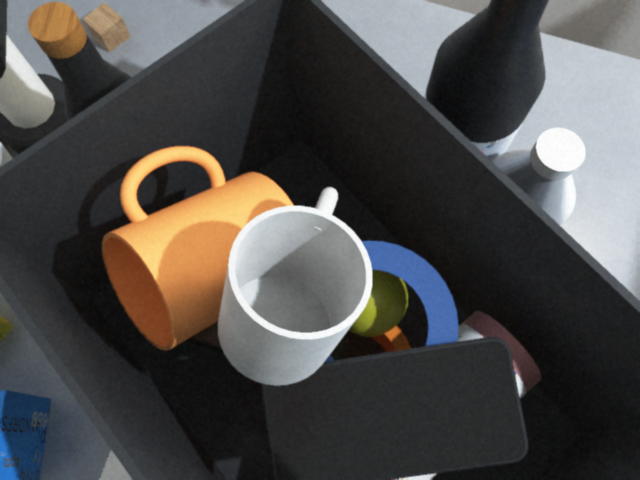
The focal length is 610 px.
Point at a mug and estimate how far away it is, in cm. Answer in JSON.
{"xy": [292, 291], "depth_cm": 39.1}
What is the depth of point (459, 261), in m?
0.48
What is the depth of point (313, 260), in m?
0.36
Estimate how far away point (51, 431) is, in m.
0.52
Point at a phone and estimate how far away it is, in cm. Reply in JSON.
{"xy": [398, 414], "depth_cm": 38.2}
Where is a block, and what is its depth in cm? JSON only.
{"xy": [107, 27], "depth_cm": 61.8}
